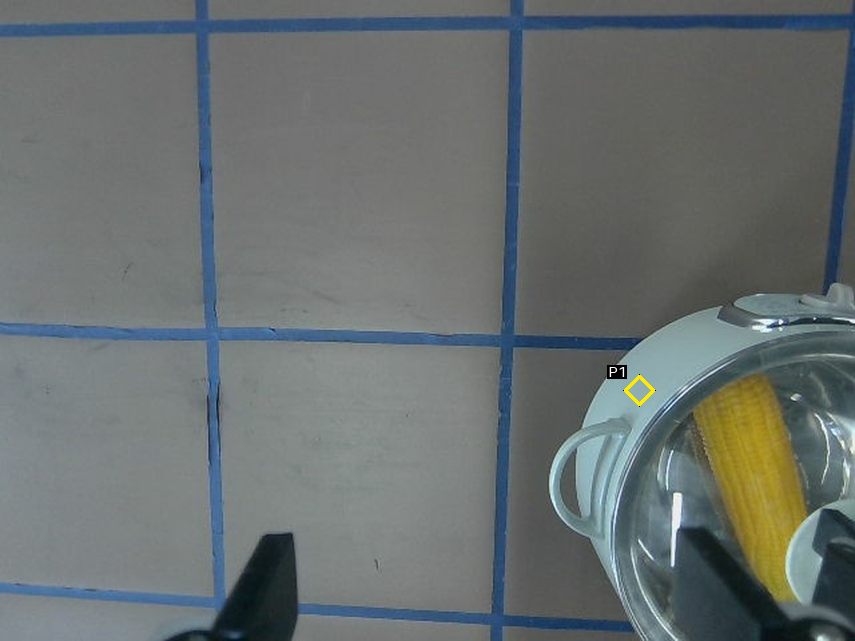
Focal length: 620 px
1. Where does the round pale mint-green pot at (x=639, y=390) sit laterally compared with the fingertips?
0.117 m to the right
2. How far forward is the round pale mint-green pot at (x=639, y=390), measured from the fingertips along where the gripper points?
About 0.225 m
